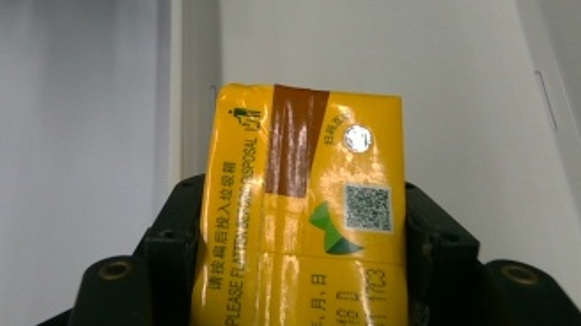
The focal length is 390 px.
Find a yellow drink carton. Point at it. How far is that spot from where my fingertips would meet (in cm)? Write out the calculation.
Where the fingertips would meet: pixel (285, 197), depth ≈ 11.2 cm
Yellow drink carton: pixel (298, 316), depth ≈ 7.0 cm
Ahead = object depth − fingertip depth = 7.0 − 11.2 = -4.2 cm
Right of the fingertips ≈ -0.1 cm
Down from the fingertips ≈ 1.9 cm
Distance = √(ahead² + right² + down²) = √((-4.2)² + (-0.1)² + 1.9²) = 4.6 cm
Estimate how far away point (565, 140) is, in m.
0.192
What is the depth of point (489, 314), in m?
0.061
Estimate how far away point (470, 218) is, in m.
0.181
